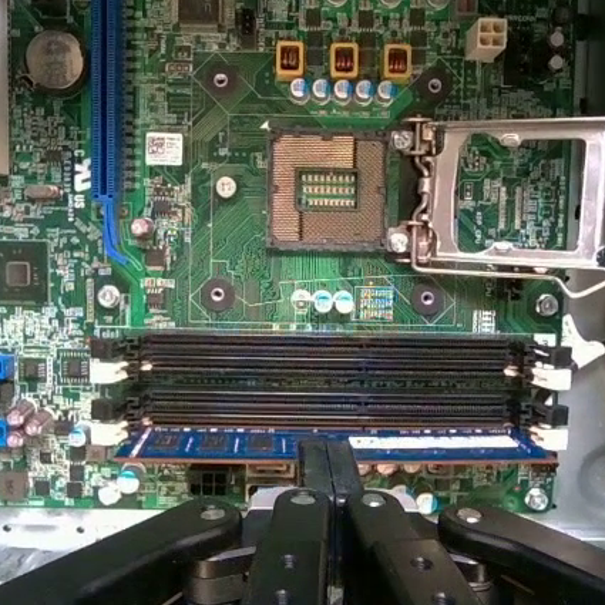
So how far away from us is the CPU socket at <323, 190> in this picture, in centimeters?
19.9 cm
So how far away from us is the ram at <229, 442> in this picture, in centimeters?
18.6 cm
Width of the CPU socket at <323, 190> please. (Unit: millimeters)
40 mm
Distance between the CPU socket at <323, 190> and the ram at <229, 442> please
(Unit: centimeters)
9.2 cm
